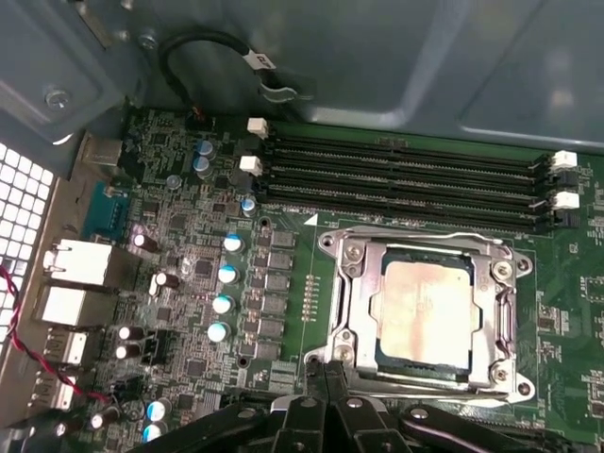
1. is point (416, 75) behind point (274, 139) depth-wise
no
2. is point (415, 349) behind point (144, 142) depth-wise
no
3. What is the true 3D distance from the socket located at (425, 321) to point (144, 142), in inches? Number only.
6.5
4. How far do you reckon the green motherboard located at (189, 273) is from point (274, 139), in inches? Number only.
3.1
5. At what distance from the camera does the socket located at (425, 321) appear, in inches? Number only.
6.5
